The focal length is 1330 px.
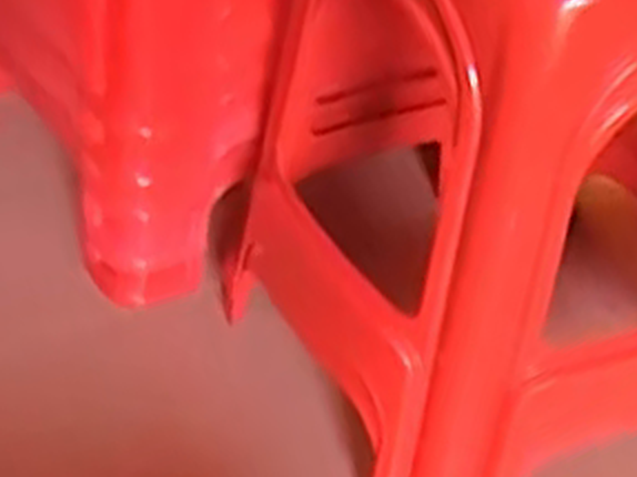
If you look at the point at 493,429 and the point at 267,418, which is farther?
the point at 267,418

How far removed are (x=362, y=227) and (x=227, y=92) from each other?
1.429 feet

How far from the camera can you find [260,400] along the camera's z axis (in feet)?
3.551

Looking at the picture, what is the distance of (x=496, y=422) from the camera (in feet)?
2.892

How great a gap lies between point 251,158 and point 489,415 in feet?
1.023

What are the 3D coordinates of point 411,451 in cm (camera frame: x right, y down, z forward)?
(6.4, 14.5, 92.0)

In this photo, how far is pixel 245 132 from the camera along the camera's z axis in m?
1.059

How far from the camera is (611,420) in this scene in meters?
0.927

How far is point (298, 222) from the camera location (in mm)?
1050

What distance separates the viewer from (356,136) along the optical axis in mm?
1096

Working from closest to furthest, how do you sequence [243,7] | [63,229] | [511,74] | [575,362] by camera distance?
[511,74]
[575,362]
[243,7]
[63,229]

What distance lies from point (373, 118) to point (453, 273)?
0.286 metres

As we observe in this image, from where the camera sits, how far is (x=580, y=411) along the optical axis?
90.4 cm

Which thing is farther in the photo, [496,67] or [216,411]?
[216,411]

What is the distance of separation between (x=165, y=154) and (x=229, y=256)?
4.64 inches

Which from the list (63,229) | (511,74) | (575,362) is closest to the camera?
(511,74)

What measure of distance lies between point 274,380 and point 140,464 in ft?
0.477

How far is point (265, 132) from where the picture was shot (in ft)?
3.458

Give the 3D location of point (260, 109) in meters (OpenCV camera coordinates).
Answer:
(-0.046, -0.102, 1.050)

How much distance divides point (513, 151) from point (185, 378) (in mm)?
428

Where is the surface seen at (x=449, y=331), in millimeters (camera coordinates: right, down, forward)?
(85, 60, 866)

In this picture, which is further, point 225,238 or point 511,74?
point 225,238

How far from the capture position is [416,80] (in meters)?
1.066
